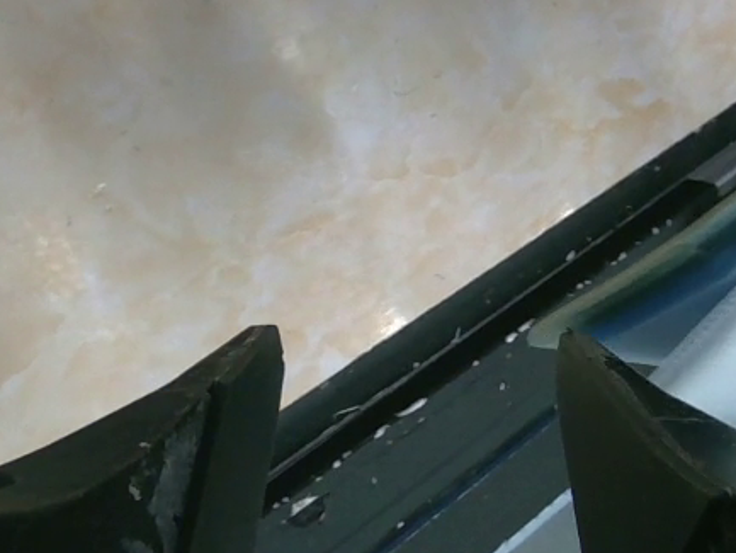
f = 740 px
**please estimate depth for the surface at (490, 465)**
37.1 centimeters

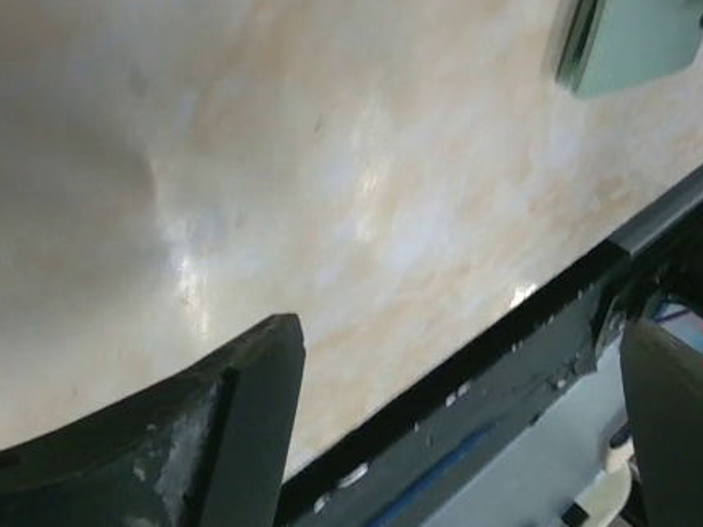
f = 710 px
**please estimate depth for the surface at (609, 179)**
30.7 centimeters

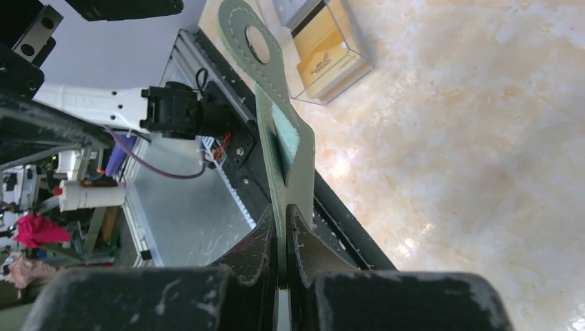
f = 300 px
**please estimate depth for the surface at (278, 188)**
12.3 centimeters

